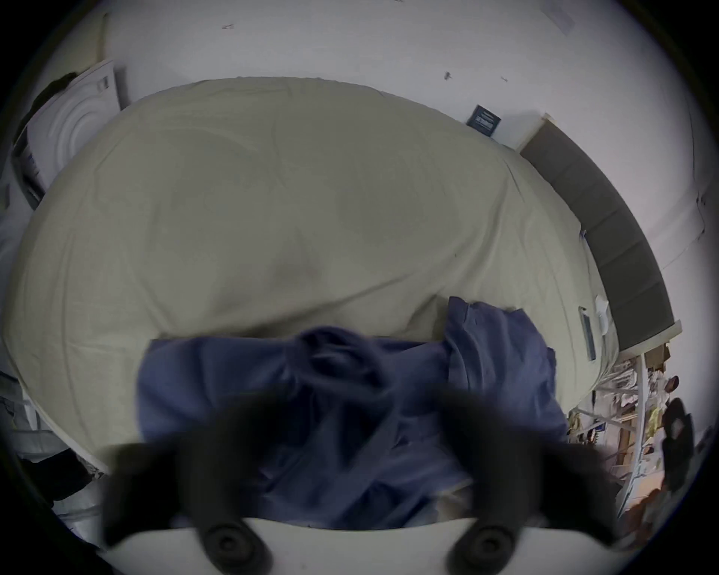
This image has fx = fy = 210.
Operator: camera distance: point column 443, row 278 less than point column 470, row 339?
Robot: no
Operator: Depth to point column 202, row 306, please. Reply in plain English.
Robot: 14.3 cm, roughly.
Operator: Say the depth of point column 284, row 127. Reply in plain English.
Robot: The camera is 27.6 cm from point column 284, row 127.
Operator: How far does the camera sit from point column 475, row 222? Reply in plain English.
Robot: I'd estimate 29.5 cm.
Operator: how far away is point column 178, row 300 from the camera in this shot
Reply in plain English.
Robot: About 13.8 cm.
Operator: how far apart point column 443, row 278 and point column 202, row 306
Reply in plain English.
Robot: The distance is about 23.5 cm.
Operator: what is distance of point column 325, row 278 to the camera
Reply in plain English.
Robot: Roughly 18.4 cm from the viewpoint.
